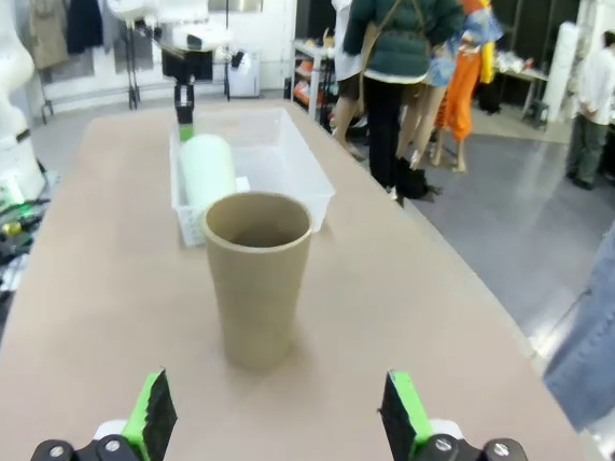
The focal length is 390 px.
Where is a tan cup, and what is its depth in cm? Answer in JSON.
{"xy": [259, 232], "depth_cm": 35.2}
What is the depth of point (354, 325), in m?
0.43
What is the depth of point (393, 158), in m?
2.18
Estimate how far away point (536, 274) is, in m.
1.88
